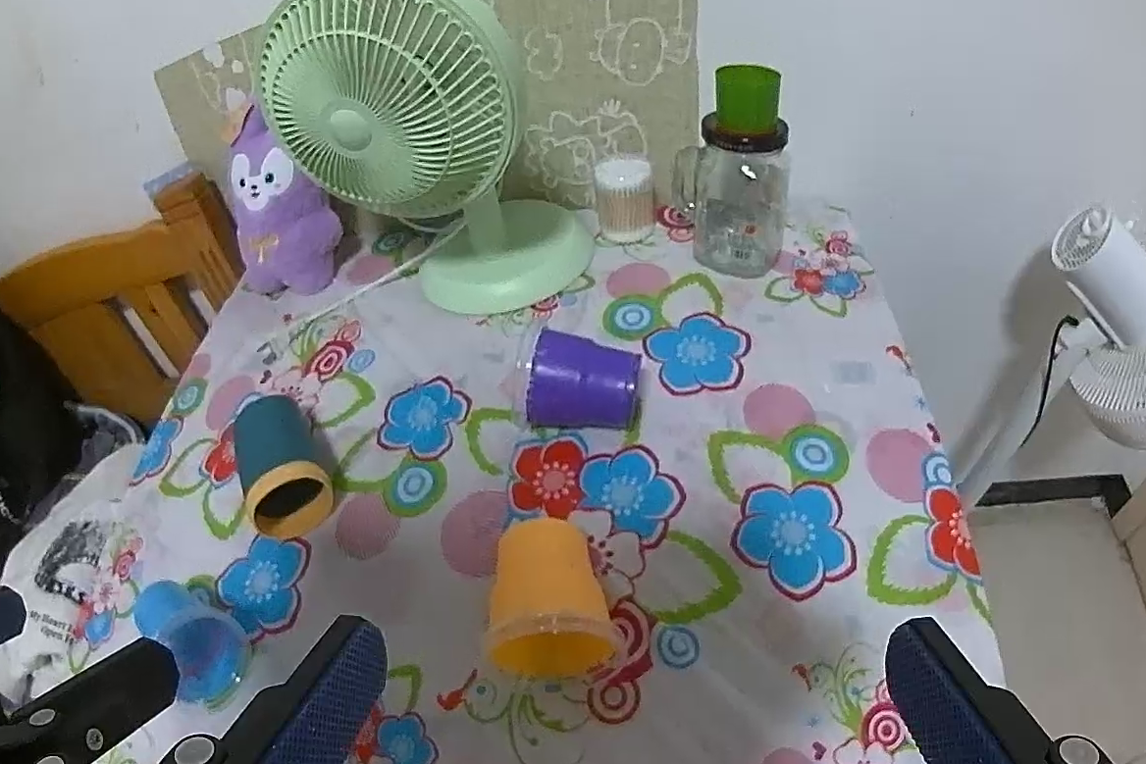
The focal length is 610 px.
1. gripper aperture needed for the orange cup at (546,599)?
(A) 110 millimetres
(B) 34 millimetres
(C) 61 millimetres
C
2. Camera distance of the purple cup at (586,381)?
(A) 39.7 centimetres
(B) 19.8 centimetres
A
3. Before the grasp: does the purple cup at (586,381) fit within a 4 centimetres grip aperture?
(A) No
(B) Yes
A
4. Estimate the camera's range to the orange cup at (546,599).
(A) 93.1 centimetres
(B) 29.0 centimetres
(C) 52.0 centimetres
B
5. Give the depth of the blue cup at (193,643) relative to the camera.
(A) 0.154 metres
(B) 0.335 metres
B
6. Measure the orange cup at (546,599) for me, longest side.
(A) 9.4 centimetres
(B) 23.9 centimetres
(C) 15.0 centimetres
A
